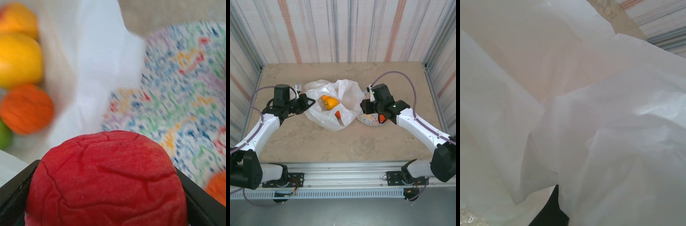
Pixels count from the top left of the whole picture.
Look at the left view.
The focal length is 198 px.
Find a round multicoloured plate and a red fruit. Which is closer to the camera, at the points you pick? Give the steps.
Round multicoloured plate: pixel (181, 101), depth ≈ 24.4 cm
Red fruit: pixel (106, 181), depth ≈ 6.9 cm
Depths: 6.9 < 24.4
Closer: red fruit
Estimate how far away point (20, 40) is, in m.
0.250
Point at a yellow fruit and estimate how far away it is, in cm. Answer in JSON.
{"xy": [13, 60], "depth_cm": 24.4}
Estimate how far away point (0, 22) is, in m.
0.271
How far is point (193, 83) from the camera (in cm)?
24.6
